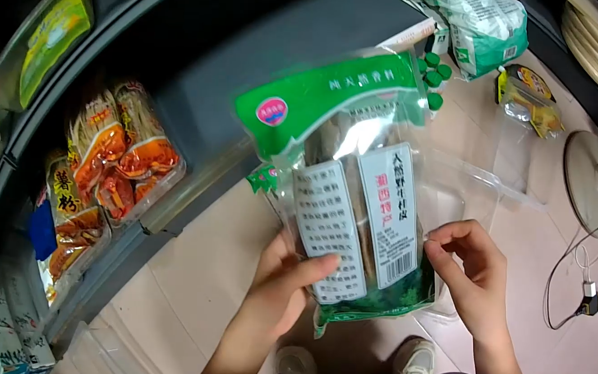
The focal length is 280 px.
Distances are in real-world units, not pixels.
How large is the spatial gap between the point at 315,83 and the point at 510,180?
70.6 centimetres

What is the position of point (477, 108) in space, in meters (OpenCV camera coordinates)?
(0.531, -0.244, 0.687)

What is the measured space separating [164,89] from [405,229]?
0.832 m

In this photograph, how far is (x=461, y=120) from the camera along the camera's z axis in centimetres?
68.4

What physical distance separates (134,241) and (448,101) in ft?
2.991

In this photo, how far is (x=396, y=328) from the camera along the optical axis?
0.541 meters

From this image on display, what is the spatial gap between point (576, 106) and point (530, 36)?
55.8cm

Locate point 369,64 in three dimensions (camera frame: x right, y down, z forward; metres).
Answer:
(0.047, -0.084, 0.174)

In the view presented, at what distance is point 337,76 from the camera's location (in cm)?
17.4

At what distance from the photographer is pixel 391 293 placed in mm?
213

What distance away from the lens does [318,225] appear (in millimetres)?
187

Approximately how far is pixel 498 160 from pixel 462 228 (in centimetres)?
61.1

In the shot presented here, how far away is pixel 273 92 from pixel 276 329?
19.3 cm

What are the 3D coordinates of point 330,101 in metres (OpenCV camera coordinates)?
(0.020, -0.055, 0.173)

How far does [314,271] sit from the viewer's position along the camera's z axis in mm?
189

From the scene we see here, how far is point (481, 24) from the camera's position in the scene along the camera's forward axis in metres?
0.549

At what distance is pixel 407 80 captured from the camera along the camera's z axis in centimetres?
17.5

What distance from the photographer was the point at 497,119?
2.181 ft
